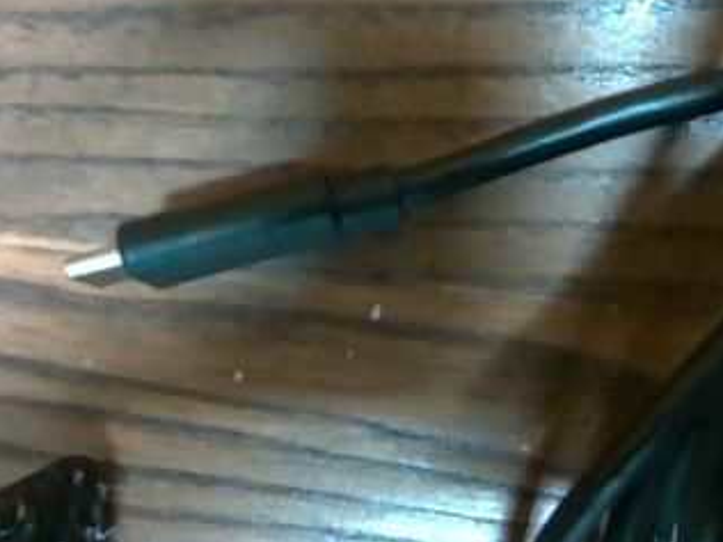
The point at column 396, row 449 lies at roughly 3.9 in from the camera.
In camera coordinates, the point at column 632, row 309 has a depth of 3.5 in.
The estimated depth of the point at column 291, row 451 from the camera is 4.0 in.
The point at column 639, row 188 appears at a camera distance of 3.4 in.
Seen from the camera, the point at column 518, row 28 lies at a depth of 3.3 in.
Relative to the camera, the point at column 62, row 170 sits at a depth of 3.8 in.
